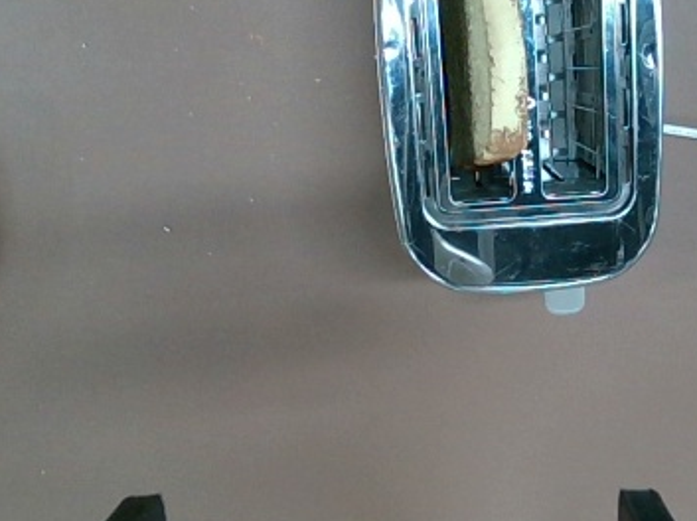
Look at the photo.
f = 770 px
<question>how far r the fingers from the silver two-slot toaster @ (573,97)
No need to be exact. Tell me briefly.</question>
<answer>Something like 0.39 m.</answer>
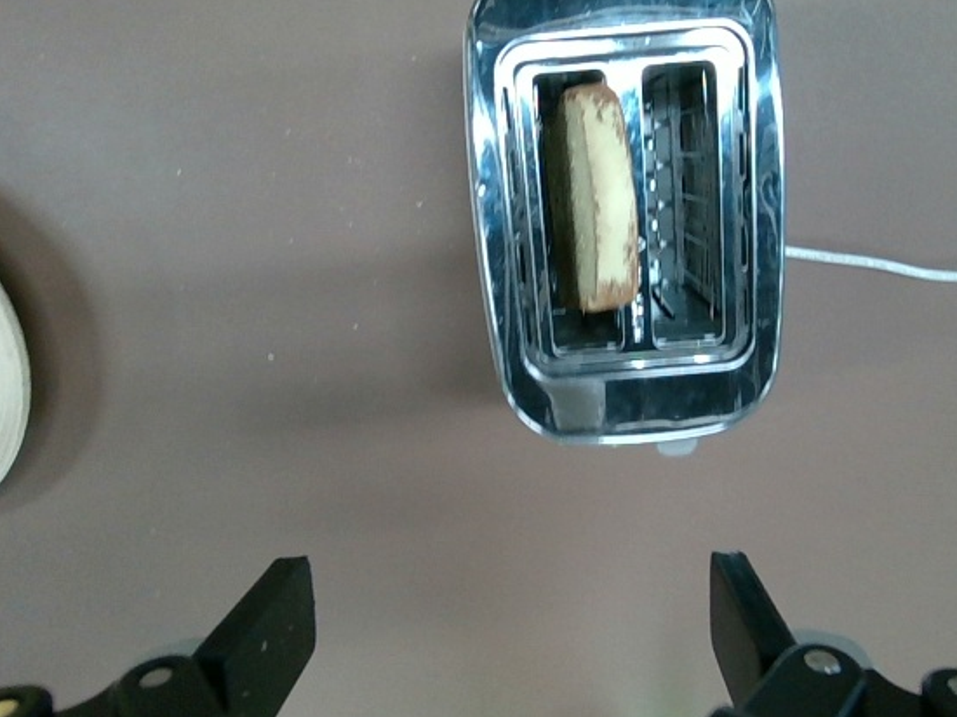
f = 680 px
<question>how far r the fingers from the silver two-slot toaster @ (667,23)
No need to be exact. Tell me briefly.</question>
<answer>Something like 0.26 m.</answer>
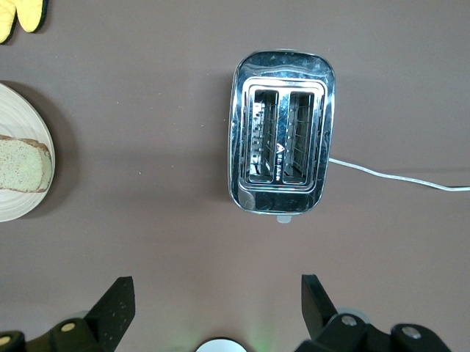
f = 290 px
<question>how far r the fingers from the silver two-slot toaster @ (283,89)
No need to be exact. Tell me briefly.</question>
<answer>Something like 0.32 m.</answer>
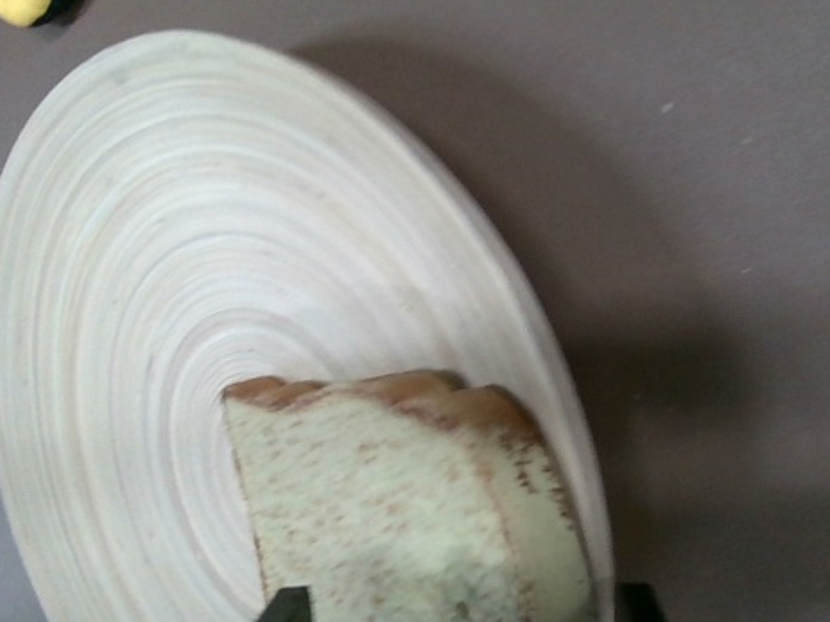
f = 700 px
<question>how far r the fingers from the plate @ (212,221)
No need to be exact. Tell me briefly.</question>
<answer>Something like 0.16 m.</answer>
